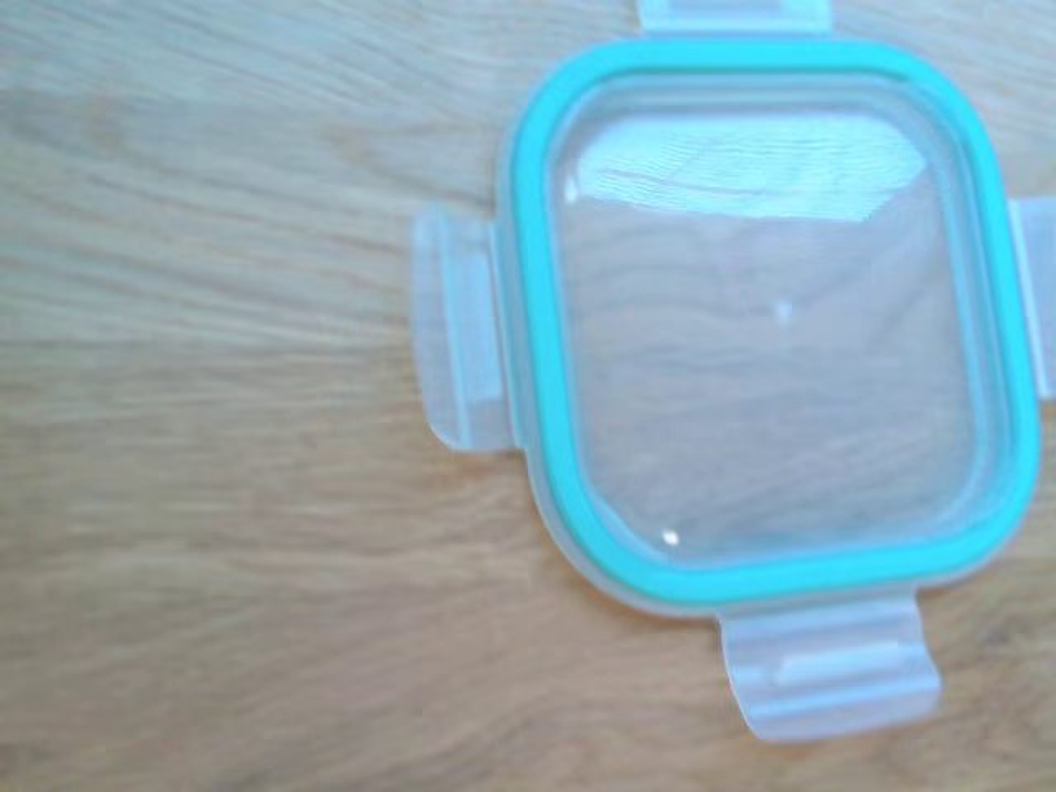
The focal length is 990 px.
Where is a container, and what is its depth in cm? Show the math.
Location: (746, 317)
Edges: (529, 105), (999, 546)
Size in pixels = sqrt((999 - 529)^2 + (546 - 105)^2) = 645 px
True size: about 15.6 cm
Distance = focal length * true size / size in pixels = 990 * 15.6 / 645 = 23.9 cm
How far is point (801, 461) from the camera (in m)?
0.239
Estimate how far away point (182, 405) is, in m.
0.207
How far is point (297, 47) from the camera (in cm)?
22.2
